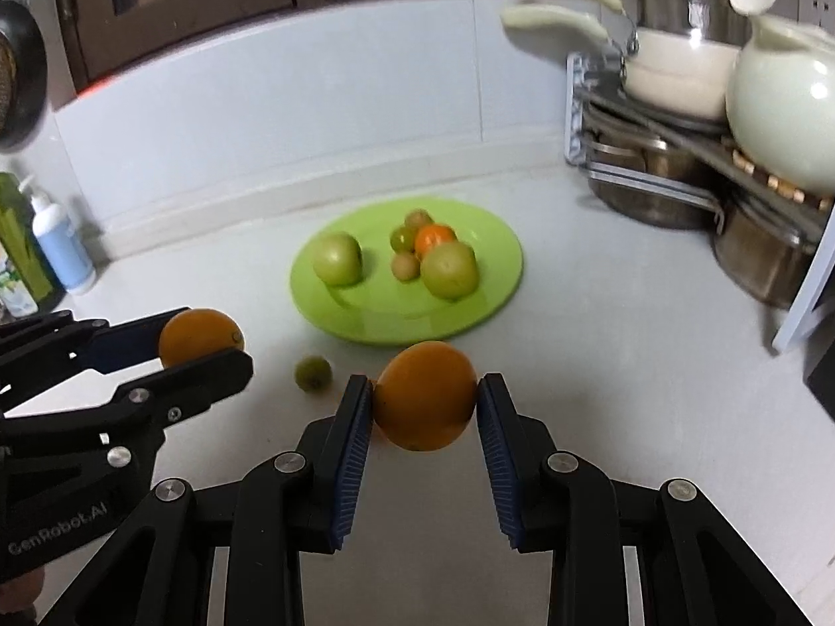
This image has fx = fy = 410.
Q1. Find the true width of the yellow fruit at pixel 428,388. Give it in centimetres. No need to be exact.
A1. Roughly 3 cm

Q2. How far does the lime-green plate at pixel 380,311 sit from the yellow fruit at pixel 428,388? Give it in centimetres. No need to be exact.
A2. Roughly 24 cm

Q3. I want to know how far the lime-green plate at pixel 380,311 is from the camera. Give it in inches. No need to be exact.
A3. Roughly 14 in

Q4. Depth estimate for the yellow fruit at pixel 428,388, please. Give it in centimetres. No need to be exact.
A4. Roughly 11 cm

